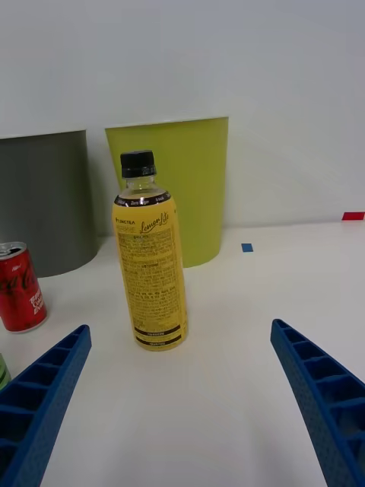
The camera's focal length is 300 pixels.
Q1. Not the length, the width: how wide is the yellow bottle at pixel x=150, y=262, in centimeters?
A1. 6.2 cm

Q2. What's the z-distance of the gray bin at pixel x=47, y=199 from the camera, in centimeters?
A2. 45.9 cm

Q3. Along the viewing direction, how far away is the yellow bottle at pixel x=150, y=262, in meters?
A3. 0.284 m

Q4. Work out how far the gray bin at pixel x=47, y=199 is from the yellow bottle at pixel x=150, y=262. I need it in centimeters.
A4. 26.4 cm

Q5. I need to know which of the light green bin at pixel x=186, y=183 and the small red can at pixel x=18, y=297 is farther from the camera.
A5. The light green bin

